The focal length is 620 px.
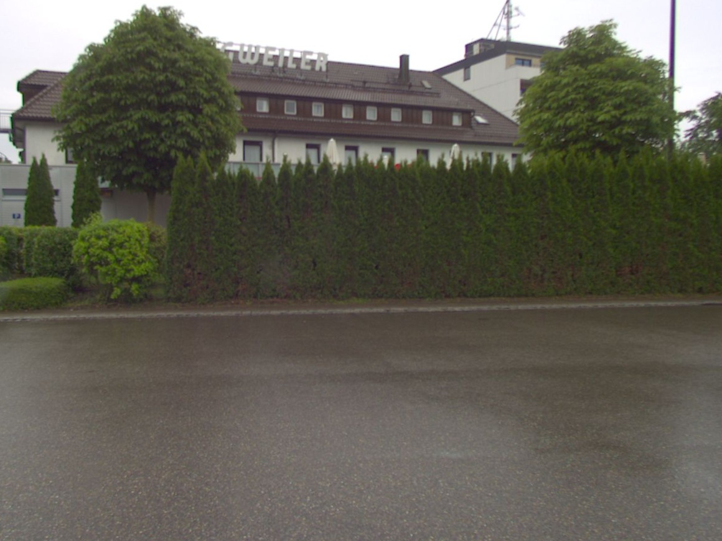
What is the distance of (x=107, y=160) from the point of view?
15735 mm

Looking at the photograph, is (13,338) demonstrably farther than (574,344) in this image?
No

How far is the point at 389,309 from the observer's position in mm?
12182

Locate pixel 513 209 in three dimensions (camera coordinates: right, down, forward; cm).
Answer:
(315, -127, 1369)

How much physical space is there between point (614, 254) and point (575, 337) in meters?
1.93

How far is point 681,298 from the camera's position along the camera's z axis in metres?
14.3

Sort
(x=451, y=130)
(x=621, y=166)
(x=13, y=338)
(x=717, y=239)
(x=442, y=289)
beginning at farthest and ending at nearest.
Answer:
(x=451, y=130) > (x=621, y=166) > (x=717, y=239) > (x=442, y=289) > (x=13, y=338)

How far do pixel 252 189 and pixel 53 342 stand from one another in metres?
5.37

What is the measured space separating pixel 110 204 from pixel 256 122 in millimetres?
11369

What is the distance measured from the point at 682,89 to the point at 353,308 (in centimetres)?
1035

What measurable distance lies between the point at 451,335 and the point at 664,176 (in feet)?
18.6

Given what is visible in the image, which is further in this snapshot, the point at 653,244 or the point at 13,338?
the point at 653,244

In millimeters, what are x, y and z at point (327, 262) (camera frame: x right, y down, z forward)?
(-724, -172, 12884)

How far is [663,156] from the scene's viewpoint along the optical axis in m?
14.3

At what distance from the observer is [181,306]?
12295 mm

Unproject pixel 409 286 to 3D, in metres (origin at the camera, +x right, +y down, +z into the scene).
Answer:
(0.97, 0.31, 13.26)

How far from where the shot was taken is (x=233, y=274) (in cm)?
1252

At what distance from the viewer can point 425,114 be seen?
40.9 m

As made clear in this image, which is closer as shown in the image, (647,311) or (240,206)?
(240,206)

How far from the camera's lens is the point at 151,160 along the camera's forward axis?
17110 millimetres

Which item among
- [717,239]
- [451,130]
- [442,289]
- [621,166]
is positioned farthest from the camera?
[451,130]

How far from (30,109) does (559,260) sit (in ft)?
85.6

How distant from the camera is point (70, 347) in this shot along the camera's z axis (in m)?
13.2
